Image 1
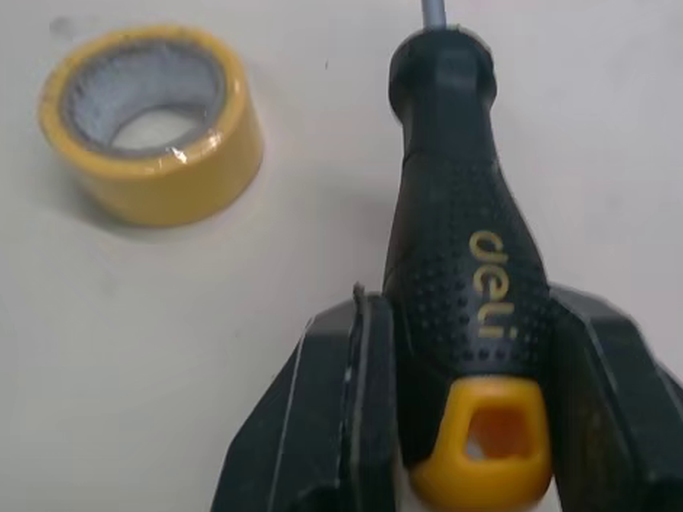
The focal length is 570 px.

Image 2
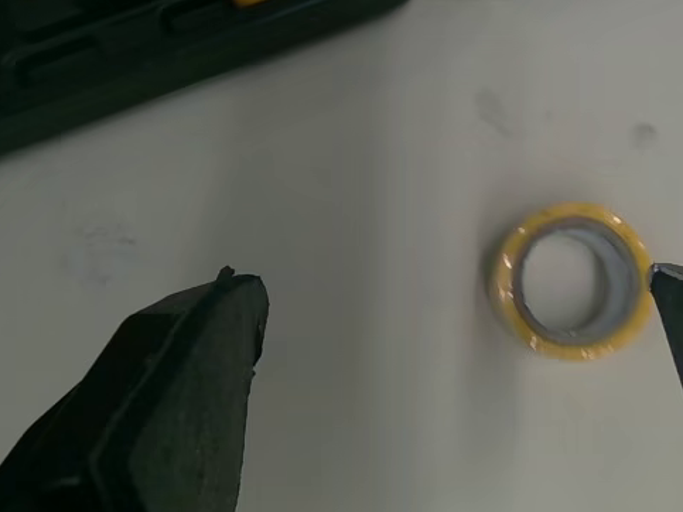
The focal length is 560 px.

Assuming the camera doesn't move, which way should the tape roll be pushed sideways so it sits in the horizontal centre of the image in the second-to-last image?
right

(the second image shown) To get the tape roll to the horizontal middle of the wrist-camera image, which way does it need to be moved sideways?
left

